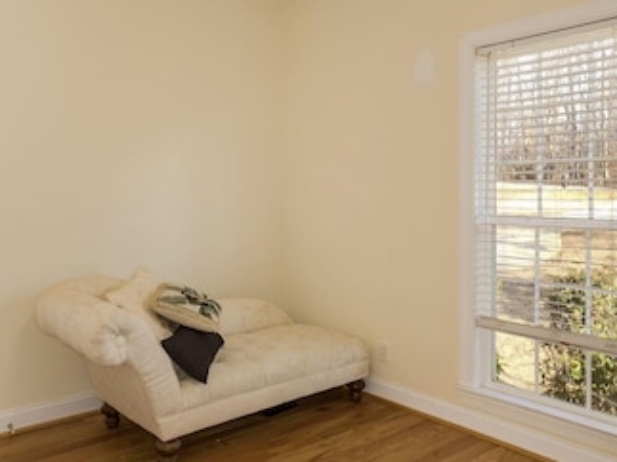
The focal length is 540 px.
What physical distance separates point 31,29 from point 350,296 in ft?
8.80

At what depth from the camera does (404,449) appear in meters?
3.05

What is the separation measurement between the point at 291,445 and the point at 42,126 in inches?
90.3

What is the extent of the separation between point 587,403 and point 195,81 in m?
3.02

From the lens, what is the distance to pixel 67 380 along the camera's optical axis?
3188 millimetres

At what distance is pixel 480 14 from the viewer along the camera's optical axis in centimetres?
310

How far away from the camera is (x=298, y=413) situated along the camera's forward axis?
3471 millimetres

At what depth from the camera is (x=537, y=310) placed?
3096mm

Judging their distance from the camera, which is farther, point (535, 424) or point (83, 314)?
point (535, 424)

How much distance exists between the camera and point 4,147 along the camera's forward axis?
112 inches

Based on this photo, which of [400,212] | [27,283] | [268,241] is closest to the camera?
[27,283]

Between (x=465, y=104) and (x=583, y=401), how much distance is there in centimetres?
169

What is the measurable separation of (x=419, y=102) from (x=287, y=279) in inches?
69.3

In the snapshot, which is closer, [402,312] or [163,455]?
[163,455]

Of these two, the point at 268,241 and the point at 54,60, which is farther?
the point at 268,241

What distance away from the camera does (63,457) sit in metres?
2.74

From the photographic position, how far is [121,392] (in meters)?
2.78

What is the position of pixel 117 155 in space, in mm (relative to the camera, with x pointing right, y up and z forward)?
(-1239, 489, 3344)

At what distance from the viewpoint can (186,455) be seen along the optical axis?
2.84 metres

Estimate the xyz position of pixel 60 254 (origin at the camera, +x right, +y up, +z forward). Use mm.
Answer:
(-1498, -142, 3108)

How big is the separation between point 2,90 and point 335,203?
2.30 metres

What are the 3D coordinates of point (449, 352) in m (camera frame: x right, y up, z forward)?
(0.81, -0.71, 3.37)

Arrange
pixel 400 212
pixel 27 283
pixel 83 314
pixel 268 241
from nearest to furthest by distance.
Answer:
pixel 83 314 < pixel 27 283 < pixel 400 212 < pixel 268 241
